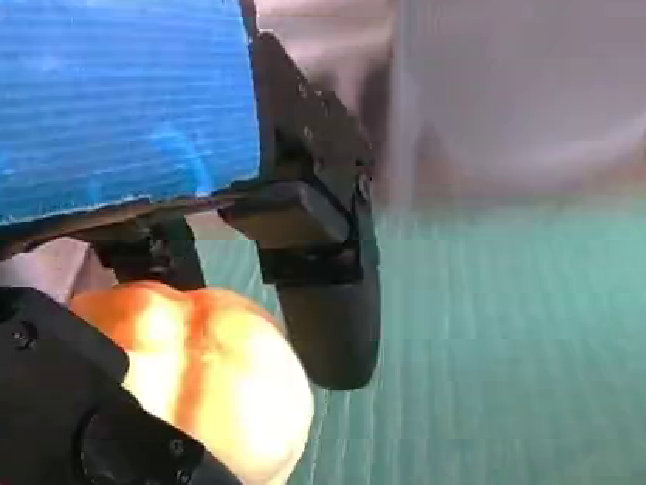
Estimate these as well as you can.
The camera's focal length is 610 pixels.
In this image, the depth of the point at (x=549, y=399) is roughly 23.0 cm.
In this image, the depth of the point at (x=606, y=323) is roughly 26.2 cm.
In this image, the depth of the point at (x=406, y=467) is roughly 21.0 cm.
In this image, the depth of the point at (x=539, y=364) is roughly 24.6 cm.
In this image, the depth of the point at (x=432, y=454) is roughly 21.3 cm.
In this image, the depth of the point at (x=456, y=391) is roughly 23.8 cm.
